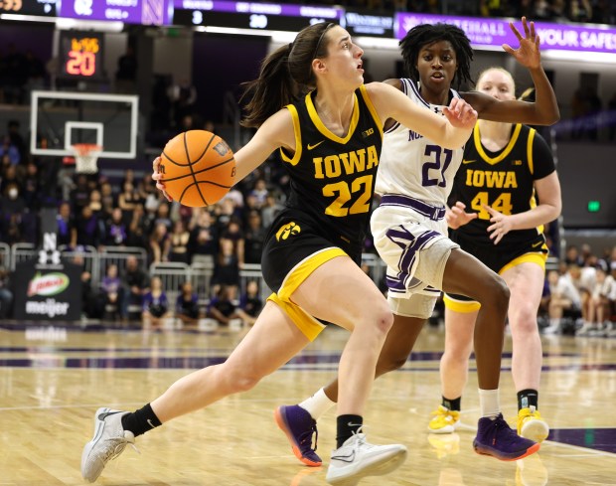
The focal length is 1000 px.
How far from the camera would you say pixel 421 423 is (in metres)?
6.39

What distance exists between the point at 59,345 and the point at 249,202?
8.42m

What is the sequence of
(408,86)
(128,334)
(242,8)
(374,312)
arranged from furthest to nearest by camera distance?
(242,8) → (128,334) → (408,86) → (374,312)

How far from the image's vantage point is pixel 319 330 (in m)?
4.34

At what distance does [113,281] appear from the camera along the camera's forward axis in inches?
679

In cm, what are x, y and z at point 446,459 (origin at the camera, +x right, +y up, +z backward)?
(71, -112, -514)

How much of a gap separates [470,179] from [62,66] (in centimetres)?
1434

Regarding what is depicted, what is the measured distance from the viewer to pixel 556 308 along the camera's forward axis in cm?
1820

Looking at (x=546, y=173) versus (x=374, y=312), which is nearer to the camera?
(x=374, y=312)

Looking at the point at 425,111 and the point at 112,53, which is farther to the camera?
the point at 112,53

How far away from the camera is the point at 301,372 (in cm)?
955

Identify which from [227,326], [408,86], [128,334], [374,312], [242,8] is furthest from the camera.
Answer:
[242,8]

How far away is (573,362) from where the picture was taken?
1159 centimetres

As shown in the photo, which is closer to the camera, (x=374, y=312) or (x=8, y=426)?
(x=374, y=312)

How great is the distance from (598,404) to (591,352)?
603cm

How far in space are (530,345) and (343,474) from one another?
2212 millimetres

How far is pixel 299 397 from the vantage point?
24.8 ft

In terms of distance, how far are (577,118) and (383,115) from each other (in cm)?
2428

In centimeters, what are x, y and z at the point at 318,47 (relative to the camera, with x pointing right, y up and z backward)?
(5, 88, -448)

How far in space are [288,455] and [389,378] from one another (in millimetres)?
4113

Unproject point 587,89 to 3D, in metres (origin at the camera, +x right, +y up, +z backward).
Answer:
(7.93, 4.34, -28.34)

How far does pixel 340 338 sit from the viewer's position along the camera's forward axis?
15.0 m

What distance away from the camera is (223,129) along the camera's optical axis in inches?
1025
